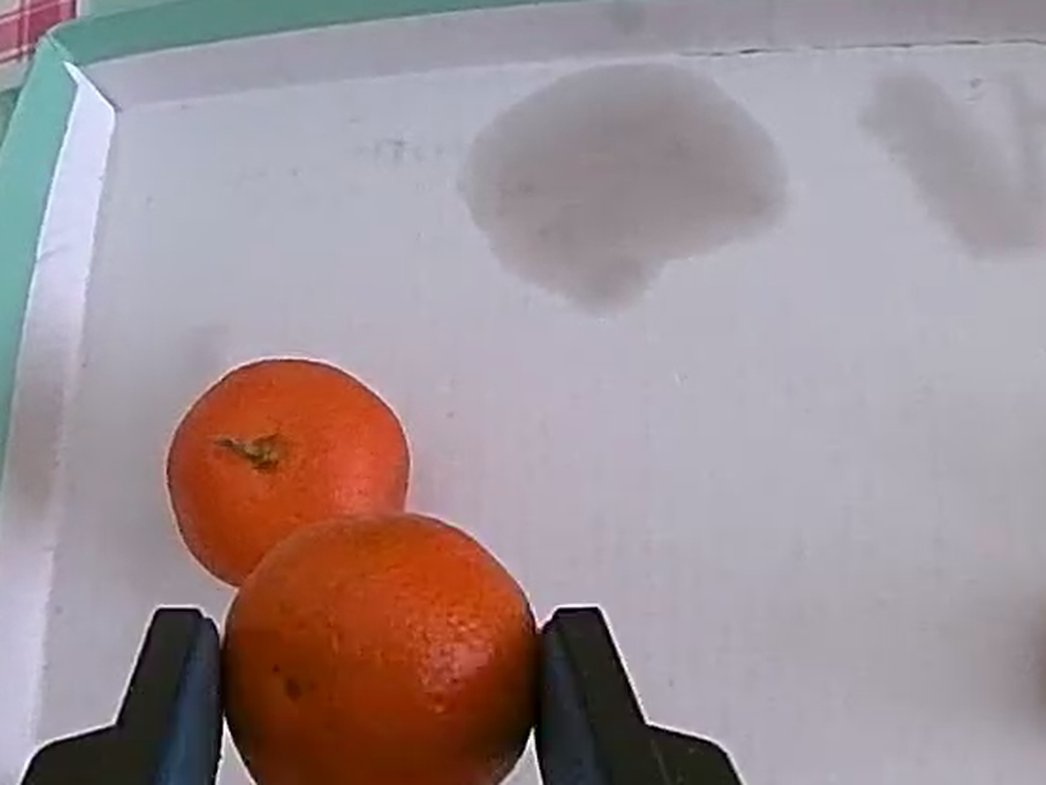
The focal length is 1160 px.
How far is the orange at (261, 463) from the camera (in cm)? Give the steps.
Physical size ≈ 3.8 cm
Endpoints: (173, 504), (388, 407)
Size in pixels = √((388 - 173)² + (504 - 407)²) = 236 px
Distance from the camera = focal length × physical size / size in pixels = 1160 × 3.8 / 236 = 18.7 cm
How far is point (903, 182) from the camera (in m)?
0.199
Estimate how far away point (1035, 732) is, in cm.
15.9
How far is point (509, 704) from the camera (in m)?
0.110
